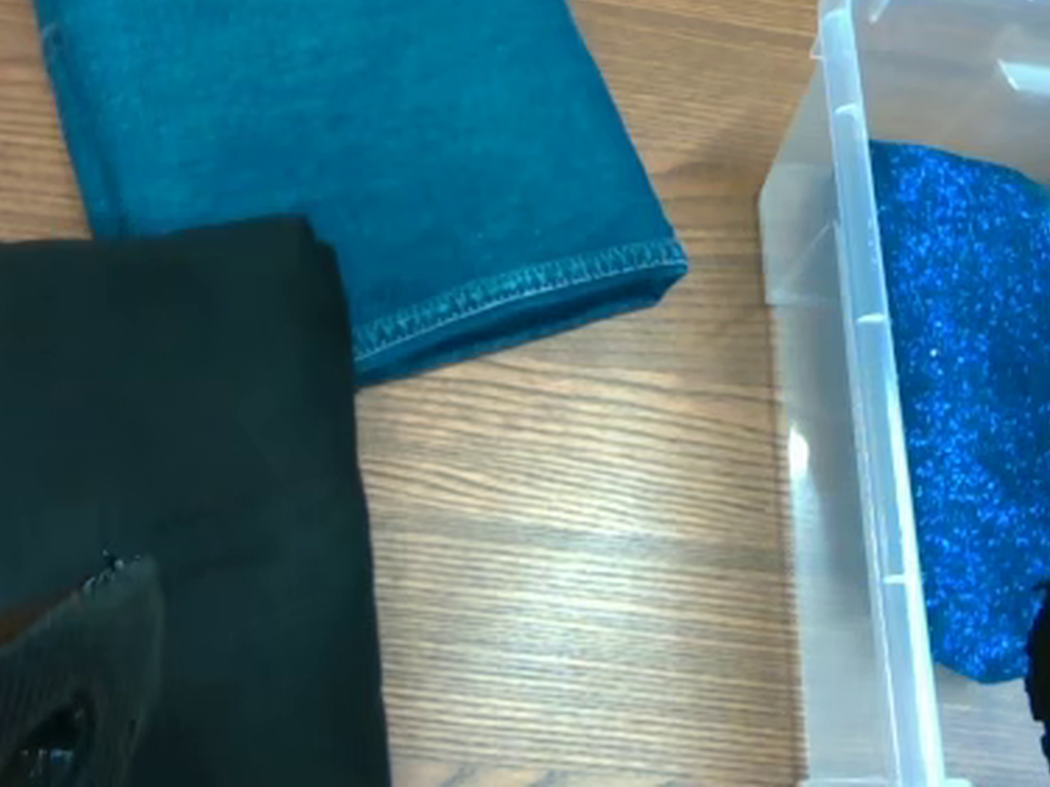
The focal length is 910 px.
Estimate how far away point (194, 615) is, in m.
0.288
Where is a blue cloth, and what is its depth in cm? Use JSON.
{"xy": [322, 65], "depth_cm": 38.9}
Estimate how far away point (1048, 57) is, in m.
0.388
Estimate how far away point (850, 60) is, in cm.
32.9
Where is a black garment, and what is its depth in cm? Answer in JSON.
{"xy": [143, 425], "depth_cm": 30.2}
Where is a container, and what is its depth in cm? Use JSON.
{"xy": [1043, 76], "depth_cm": 39.1}
